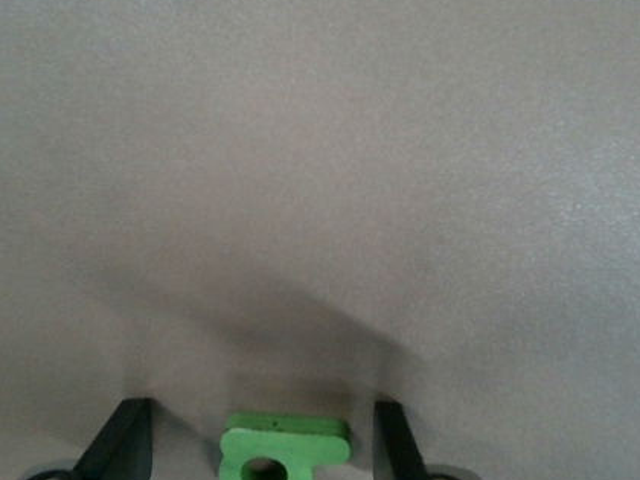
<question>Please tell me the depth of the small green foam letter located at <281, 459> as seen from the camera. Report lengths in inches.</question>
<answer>Around 5.9 in.</answer>
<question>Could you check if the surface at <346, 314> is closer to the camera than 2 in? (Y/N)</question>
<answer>N</answer>
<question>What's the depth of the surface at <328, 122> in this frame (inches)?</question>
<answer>5.3 in from the camera.</answer>
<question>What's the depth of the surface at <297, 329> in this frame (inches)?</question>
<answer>I'd say 5.8 in.</answer>
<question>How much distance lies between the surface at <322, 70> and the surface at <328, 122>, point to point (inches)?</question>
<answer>roughly 0.5 in</answer>
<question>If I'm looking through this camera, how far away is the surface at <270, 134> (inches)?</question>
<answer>Around 5.4 in.</answer>
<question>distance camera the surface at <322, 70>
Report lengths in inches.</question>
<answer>Its depth is about 5.2 in.</answer>
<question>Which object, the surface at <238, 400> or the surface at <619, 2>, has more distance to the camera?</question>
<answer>I'd go with the surface at <238, 400>.</answer>
